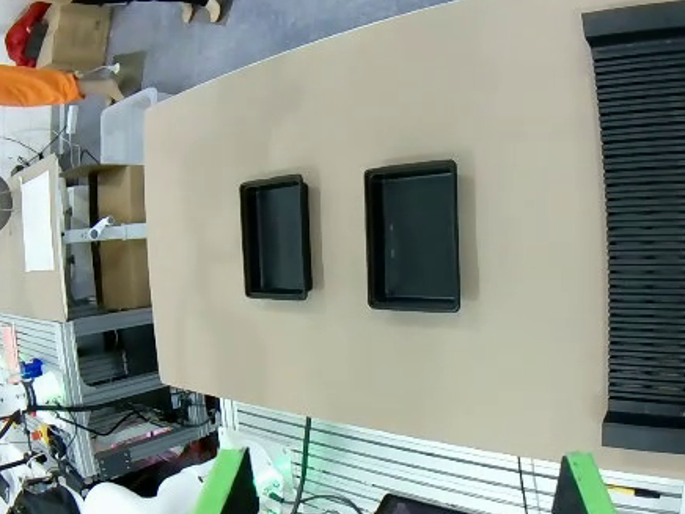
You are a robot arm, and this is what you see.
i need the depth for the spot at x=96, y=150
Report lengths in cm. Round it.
309 cm
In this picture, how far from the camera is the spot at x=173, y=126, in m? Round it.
1.09 m
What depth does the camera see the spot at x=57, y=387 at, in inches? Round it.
75 in
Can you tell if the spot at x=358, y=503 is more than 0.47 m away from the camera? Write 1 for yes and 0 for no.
1
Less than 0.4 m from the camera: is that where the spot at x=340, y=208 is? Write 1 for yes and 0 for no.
0
